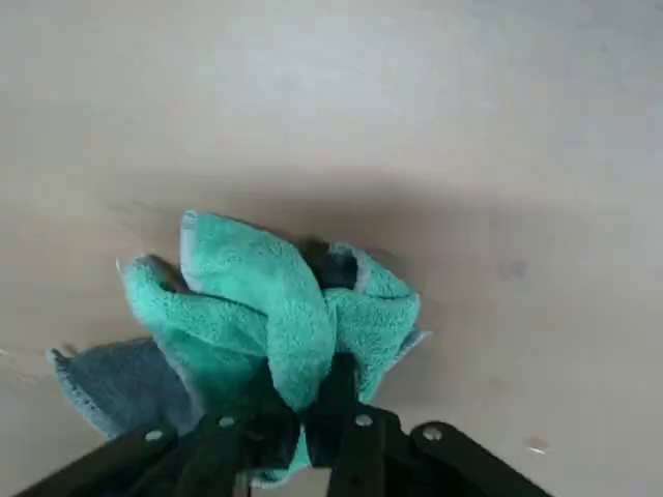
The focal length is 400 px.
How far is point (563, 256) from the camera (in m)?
0.165
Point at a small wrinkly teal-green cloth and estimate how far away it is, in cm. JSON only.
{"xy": [254, 304], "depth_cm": 14.6}
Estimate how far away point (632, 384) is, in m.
0.180
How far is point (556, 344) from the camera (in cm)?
17.6
